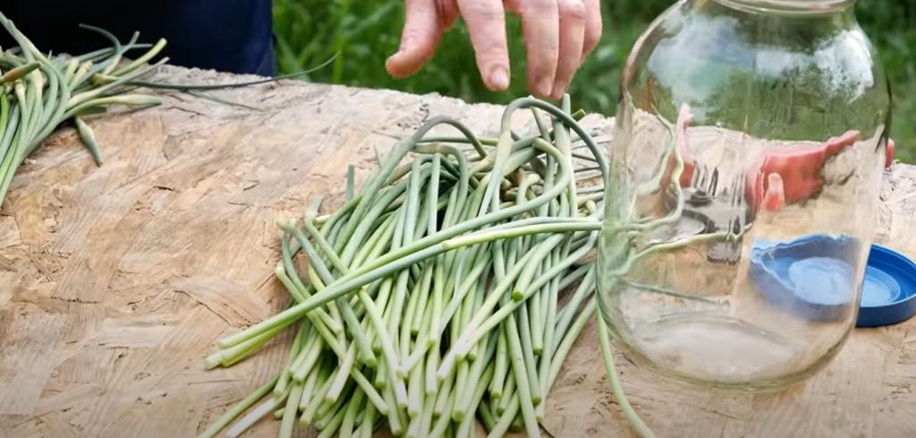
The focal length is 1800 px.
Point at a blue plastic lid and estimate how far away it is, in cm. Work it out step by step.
Pixel: (807, 275)
Opposite edges: (750, 263), (852, 284)
Size in pixels = sqrt((852 - 750)**2 + (284 - 263)**2) = 104 px
Actual size ~ 6.1 cm
Depth = focal length * actual size / size in pixels = 1800 * 6.1 / 104 = 105.6 cm
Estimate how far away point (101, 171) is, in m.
1.25
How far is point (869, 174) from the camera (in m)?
1.05
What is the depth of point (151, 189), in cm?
122.8
